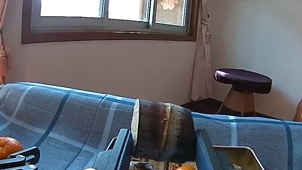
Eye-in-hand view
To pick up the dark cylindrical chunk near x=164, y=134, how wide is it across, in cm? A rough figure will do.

Roughly 3 cm.

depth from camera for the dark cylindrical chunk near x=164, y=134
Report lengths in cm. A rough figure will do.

Roughly 11 cm.

